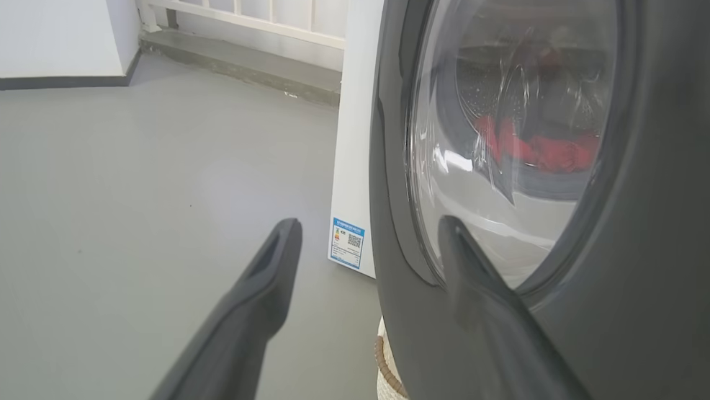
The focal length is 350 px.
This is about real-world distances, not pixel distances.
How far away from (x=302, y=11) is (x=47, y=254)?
1097 millimetres

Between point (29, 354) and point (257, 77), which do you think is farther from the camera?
point (257, 77)

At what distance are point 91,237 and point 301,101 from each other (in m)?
0.910

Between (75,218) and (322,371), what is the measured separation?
694 mm

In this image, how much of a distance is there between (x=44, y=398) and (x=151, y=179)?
59.2 centimetres

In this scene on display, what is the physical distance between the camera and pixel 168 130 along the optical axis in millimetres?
1204

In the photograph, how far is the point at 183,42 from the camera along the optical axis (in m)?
1.556

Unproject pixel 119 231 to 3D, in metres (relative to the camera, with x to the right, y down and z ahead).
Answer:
(-0.536, 0.073, 0.803)

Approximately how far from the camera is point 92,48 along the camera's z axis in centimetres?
137.4

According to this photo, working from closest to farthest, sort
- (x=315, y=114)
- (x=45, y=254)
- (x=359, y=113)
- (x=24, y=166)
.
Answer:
(x=359, y=113) < (x=45, y=254) < (x=24, y=166) < (x=315, y=114)

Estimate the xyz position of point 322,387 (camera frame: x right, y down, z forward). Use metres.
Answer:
(-0.051, 0.300, 0.560)

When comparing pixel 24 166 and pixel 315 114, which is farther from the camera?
pixel 315 114

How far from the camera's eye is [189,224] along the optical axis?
843mm

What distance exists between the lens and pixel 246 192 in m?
0.961

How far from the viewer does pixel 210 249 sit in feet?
2.572

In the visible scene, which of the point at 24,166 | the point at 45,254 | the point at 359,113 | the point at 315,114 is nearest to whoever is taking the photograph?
the point at 359,113

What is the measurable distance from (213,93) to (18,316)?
1059mm

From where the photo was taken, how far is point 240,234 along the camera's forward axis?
32.80 inches

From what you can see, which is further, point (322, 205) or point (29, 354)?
point (322, 205)

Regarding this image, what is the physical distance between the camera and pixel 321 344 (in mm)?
620

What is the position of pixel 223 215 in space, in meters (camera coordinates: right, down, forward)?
(-0.328, 0.039, 0.883)

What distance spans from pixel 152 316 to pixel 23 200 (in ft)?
1.802

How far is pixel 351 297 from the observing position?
710mm
